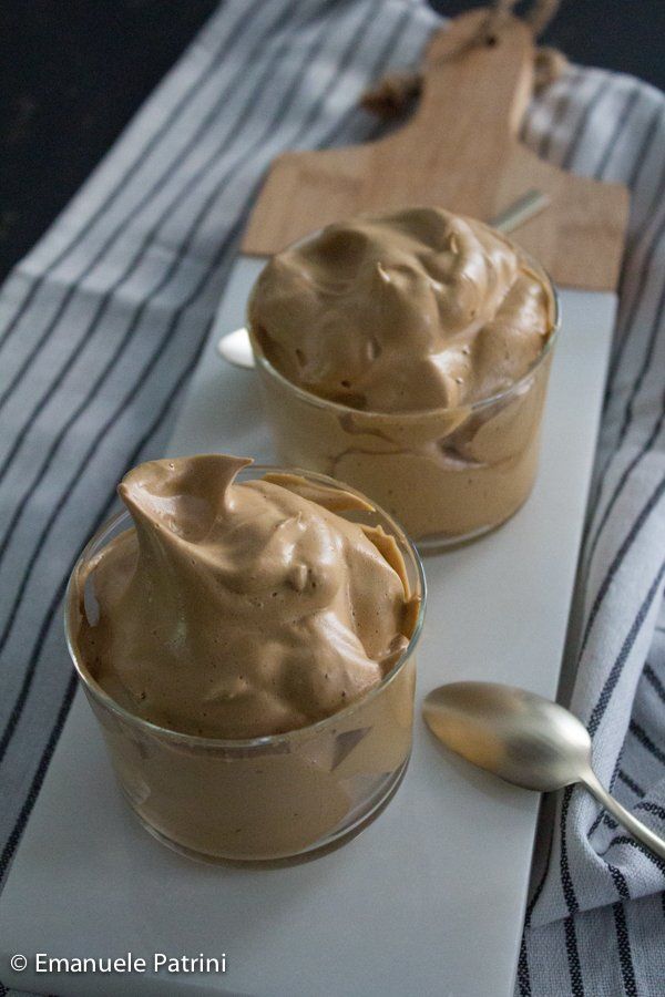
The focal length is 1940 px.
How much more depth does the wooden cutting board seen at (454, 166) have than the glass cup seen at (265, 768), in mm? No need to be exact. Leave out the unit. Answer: 248
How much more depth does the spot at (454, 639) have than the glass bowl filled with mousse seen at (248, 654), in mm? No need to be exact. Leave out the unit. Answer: 79
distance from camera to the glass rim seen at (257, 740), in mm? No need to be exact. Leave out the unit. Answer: 415
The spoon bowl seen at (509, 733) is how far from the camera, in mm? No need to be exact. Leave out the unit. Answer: 466
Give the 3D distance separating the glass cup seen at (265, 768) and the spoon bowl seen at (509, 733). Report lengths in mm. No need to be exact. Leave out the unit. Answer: 71
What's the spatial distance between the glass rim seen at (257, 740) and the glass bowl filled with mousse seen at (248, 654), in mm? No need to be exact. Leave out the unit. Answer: 20
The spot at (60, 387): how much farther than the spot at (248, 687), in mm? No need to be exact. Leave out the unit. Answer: 196
